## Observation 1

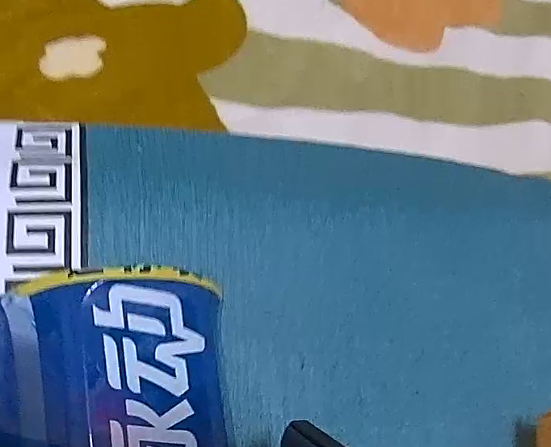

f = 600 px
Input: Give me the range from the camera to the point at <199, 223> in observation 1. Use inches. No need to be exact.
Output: I'd estimate 8 inches.
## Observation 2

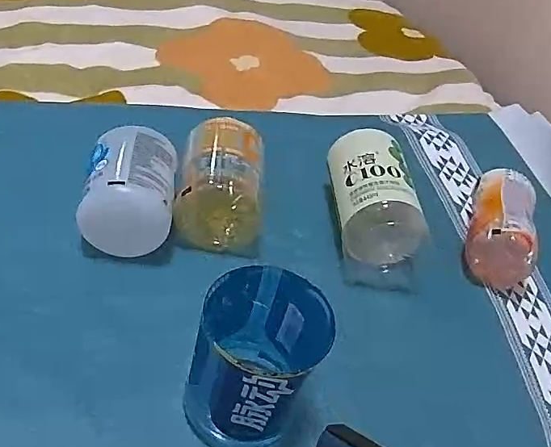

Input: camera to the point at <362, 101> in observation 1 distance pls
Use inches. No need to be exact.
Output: Roughly 21 inches.
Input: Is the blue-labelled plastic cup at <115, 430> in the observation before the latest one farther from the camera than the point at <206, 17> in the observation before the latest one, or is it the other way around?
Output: That would be the point at <206, 17> in the observation before the latest one.
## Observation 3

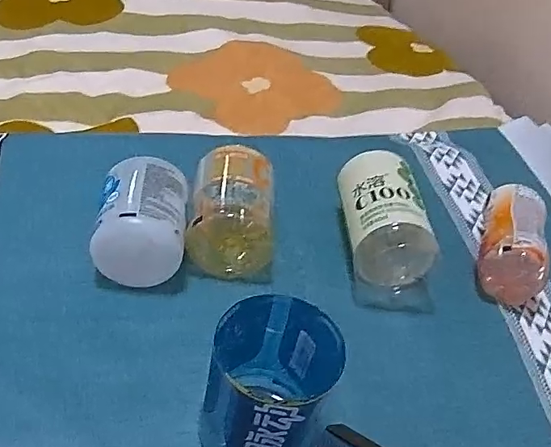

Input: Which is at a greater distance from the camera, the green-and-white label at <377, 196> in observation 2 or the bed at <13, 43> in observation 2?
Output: The bed is the more distant one.
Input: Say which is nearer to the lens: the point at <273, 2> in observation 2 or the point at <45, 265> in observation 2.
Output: I'd say the point at <45, 265> in observation 2.
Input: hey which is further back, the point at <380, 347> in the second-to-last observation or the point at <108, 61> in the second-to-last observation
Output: The point at <108, 61> in the second-to-last observation is the farther one.
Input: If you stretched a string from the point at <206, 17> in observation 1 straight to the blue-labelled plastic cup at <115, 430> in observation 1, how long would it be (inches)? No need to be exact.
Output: 18 inches
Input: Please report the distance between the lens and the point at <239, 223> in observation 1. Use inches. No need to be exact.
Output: Depth: 9 inches.
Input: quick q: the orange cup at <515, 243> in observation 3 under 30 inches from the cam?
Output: Yes.
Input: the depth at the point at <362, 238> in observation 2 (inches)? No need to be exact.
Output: Around 16 inches.
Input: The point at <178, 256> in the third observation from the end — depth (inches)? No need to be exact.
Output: Roughly 8 inches.
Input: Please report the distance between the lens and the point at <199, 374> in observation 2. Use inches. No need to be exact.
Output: Estimated at 11 inches.
